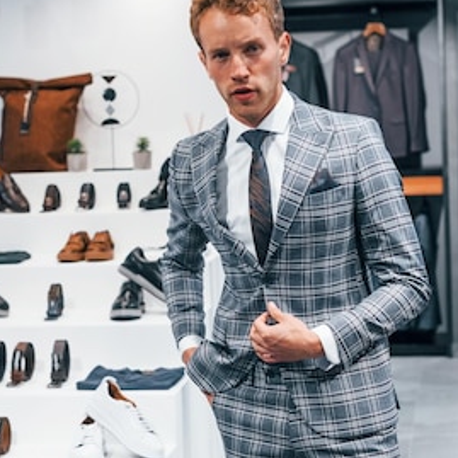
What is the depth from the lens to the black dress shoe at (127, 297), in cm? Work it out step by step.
Edge pixels: (127, 279), (127, 320)
True size across the view ≈ 14.7 cm
Size in pixels = 320 - 279 = 41 px
Focal length ≈ 1280 px
Distance = focal length · true size / size in pixels = 1280 · 14.7 / 41 = 458.9 cm
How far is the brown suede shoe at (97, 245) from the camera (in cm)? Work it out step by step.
Edge pixels: (99, 230), (99, 262)
True size across the view ≈ 12.6 cm
Size in pixels = 262 - 230 = 32 px
Distance = focal length · true size / size in pixels = 1280 · 12.6 / 32 = 504.0 cm
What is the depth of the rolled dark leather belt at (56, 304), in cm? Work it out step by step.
Edge pixels: (57, 282), (54, 320)
True size across the view ≈ 13.9 cm
Size in pixels = √((57 - 54)² + (320 - 282)²) = 38 px
Distance = focal length · true size / size in pixels = 1280 · 13.9 / 38 = 468.2 cm
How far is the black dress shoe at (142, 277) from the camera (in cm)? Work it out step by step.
Edge pixels: (118, 267), (165, 298)
True size across the view ≈ 20.5 cm
Size in pixels = √((165 - 118)² + (298 - 267)²) = 56 px
Distance = focal length · true size / size in pixels = 1280 · 20.5 / 56 = 468.6 cm
